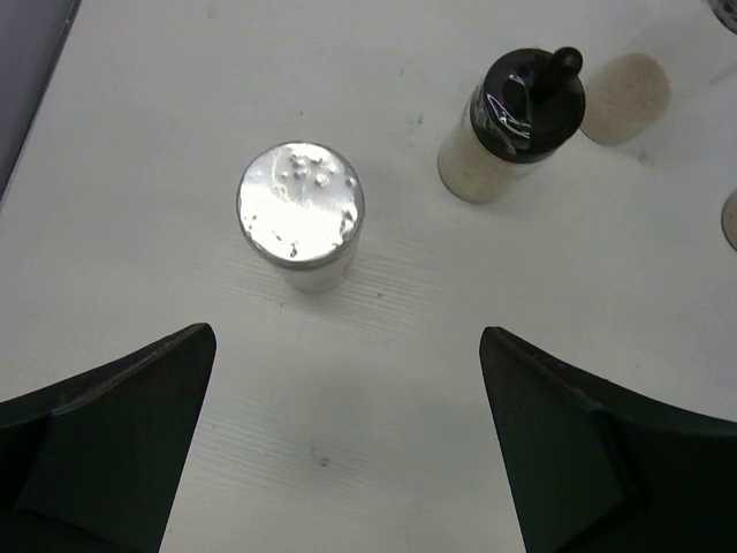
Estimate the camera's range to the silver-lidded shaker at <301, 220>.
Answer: approx. 0.195 m
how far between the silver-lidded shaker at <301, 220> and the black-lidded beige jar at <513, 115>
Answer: approx. 0.139 m
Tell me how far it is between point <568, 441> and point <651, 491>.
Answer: approx. 0.025 m
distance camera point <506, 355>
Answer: approx. 0.126 m
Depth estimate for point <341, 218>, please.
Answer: approx. 0.196 m
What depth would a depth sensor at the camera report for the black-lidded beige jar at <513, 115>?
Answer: approx. 0.248 m
